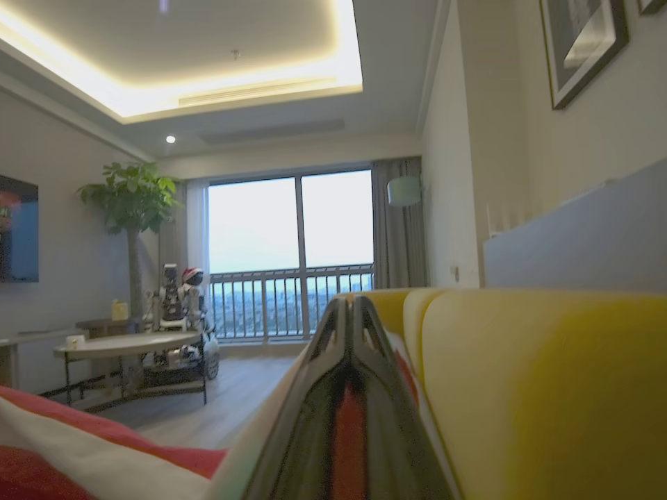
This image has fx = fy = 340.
* **measured depth of the spot at (438, 110) (m):** 2.66
* **the spot at (88, 399) depth (from camera) (m):** 2.40
* **the spot at (254, 127) z distance from camera (m):** 3.64
* **the spot at (205, 74)/the spot at (19, 59) farther from lens:** spot at (205, 74)
* **the spot at (407, 44) distance from viewpoint (m):** 2.58
* **camera depth of the spot at (330, 160) (m):** 3.90
